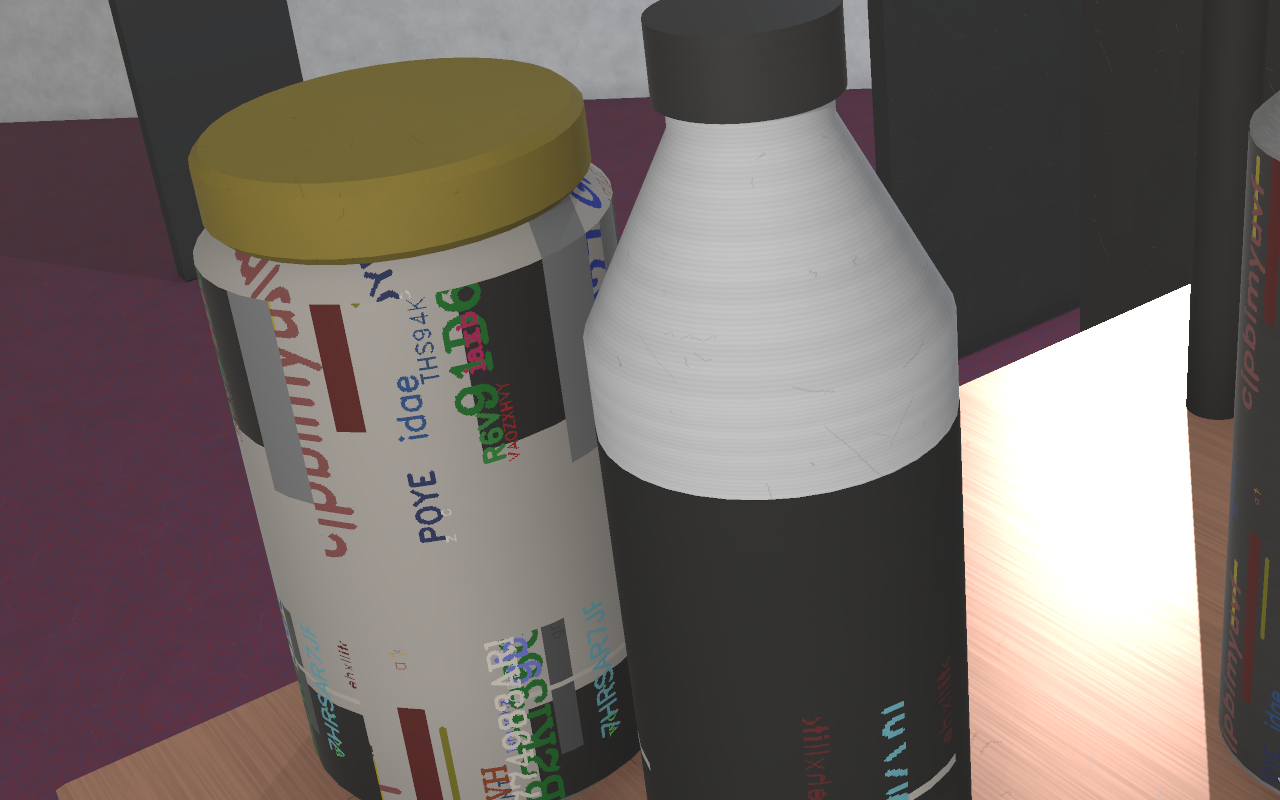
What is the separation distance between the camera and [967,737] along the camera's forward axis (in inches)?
12.16

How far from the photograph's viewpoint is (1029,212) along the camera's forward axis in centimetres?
254.7

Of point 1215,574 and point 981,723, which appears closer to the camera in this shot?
point 981,723

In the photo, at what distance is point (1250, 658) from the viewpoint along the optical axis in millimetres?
326

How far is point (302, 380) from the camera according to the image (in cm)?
30.6

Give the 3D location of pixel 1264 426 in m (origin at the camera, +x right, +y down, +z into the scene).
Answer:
(0.109, 0.005, 0.303)

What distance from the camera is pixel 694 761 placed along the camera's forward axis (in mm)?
294

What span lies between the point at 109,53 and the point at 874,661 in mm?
4124

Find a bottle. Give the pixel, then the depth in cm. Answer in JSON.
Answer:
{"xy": [779, 434], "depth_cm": 25.7}

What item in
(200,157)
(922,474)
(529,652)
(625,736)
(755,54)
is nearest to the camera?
(755,54)

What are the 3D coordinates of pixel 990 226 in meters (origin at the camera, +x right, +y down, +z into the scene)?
(0.507, -0.251, 2.512)

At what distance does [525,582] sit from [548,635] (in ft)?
0.044

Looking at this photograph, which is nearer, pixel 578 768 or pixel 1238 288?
pixel 578 768

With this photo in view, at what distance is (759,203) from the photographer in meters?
0.254

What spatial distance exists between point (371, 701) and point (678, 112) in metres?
0.143

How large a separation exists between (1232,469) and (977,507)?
122mm

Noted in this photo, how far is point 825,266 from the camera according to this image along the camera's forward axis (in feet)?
0.838

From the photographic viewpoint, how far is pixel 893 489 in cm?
26.7
